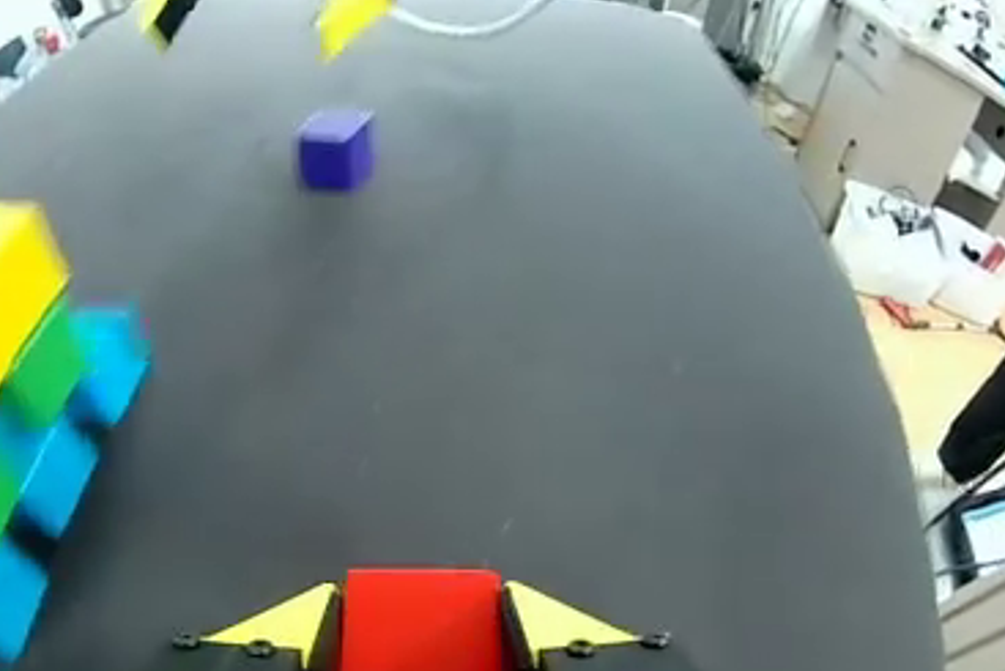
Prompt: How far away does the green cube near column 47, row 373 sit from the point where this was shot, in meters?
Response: Approximately 0.153 meters.

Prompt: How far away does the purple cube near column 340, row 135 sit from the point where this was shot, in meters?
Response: Approximately 0.260 meters.

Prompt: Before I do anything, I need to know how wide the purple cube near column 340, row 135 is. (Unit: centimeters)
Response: Looks like 3.5 centimeters.

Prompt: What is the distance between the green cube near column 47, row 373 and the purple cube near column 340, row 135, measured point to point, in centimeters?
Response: Somewhere around 17.5 centimeters.

